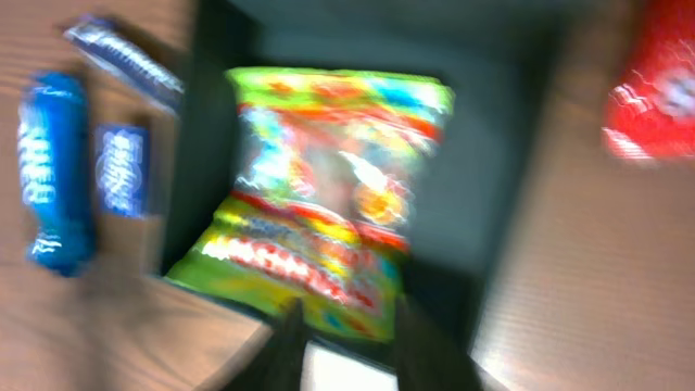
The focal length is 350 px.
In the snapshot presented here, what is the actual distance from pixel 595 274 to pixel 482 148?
10.0cm

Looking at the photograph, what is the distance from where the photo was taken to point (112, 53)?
28.1cm

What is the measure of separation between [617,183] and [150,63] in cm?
32.9

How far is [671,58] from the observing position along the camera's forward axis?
17.3 centimetres

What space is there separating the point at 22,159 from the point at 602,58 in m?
0.518

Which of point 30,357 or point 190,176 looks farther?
point 30,357

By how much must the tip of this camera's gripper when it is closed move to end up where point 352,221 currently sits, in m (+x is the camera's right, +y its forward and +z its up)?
(0.006, 0.145, 0.016)

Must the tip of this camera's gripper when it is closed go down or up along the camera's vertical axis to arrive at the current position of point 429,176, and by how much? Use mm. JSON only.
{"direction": "up", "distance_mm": 46}

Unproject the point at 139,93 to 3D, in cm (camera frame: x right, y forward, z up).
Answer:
(-18.1, 30.9, 8.8)

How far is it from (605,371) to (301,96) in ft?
0.849

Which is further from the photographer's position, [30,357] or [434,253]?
[30,357]

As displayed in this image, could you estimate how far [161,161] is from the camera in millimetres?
310

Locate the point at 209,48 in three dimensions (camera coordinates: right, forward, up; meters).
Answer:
(-0.083, 0.215, 0.089)

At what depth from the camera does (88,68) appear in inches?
12.88

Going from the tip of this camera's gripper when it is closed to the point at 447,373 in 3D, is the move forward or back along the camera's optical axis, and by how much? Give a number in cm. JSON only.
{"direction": "back", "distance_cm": 3.4}

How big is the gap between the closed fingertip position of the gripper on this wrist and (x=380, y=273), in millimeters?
133

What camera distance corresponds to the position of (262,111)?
0.824 feet

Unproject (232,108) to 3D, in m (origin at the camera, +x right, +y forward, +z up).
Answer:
(-0.079, 0.248, 0.061)

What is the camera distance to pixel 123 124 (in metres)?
0.319

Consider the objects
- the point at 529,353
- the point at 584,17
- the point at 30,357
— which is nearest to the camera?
the point at 584,17

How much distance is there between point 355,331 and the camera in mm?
199

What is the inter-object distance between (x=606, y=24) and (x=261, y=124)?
0.219 m

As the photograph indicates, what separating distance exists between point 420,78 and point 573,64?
87 millimetres

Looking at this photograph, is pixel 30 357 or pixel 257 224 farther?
pixel 30 357

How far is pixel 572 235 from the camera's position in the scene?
0.693 ft

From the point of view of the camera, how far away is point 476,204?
0.224 meters

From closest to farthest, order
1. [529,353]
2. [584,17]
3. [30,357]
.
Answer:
[584,17] → [529,353] → [30,357]
